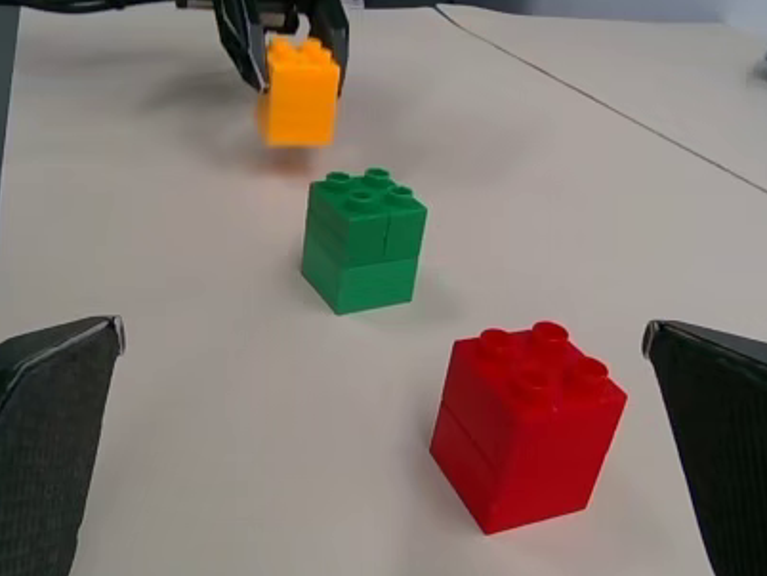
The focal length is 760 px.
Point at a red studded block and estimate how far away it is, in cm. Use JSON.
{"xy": [533, 409], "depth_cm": 16.7}
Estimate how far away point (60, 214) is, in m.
0.30
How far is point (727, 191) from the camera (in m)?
0.40
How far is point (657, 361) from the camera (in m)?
0.10
